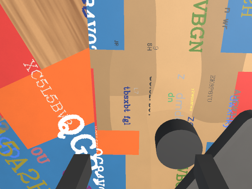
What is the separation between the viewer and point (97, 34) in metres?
0.156

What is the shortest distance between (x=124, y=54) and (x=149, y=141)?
0.281 ft

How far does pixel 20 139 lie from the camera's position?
0.195 meters

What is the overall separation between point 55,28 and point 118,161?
0.439 feet

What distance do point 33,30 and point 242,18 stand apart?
0.538ft

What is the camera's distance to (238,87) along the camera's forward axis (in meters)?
0.161

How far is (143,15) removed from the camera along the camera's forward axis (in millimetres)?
149

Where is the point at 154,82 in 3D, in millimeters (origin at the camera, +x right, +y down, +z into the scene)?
(25, -10, 165)

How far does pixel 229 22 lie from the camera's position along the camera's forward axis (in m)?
0.144

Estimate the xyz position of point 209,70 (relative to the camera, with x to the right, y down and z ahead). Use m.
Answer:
(0.071, -0.020, 0.158)

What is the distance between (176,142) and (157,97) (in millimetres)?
42

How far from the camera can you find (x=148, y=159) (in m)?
0.192

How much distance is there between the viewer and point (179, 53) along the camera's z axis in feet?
0.510

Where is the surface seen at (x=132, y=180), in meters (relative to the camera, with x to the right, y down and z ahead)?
(0.007, 0.090, 0.202)

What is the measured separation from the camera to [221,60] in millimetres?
154

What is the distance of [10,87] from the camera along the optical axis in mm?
178
